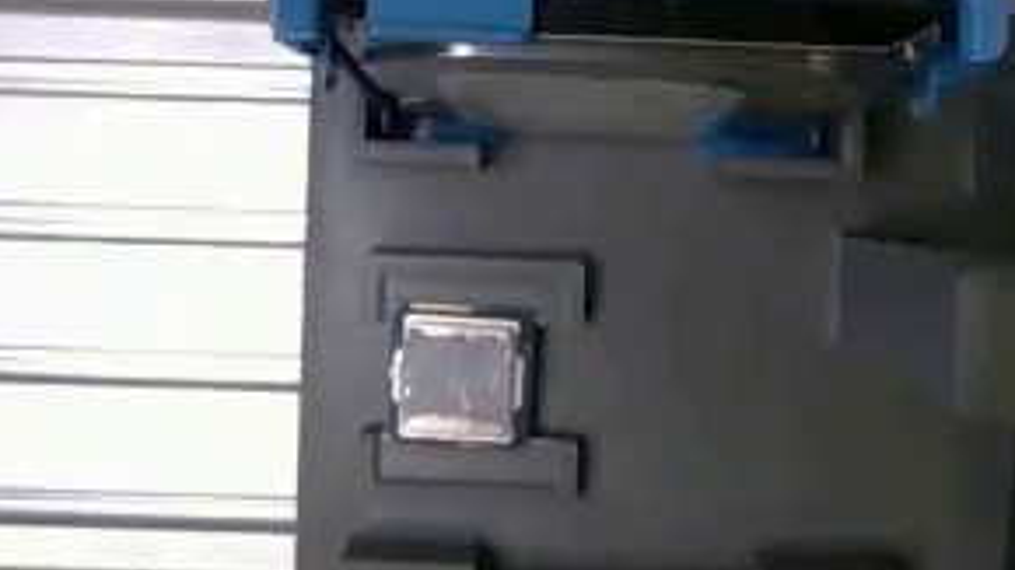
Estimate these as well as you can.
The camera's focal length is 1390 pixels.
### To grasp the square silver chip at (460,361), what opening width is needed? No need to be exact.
0.04m

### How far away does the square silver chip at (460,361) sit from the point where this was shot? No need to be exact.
0.36m

